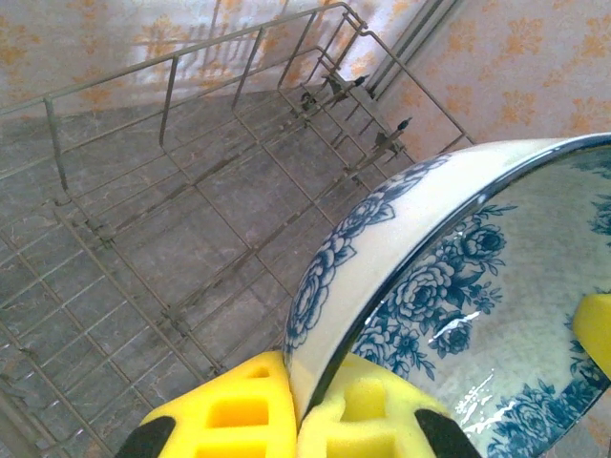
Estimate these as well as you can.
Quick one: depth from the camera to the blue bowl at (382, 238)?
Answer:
6.8 centimetres
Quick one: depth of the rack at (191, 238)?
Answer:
42.6 centimetres
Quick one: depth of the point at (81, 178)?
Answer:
40.5 centimetres
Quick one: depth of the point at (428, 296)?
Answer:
13.6 centimetres
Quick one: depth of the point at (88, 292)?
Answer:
36.0 centimetres
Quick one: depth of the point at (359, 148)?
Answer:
59.9 centimetres
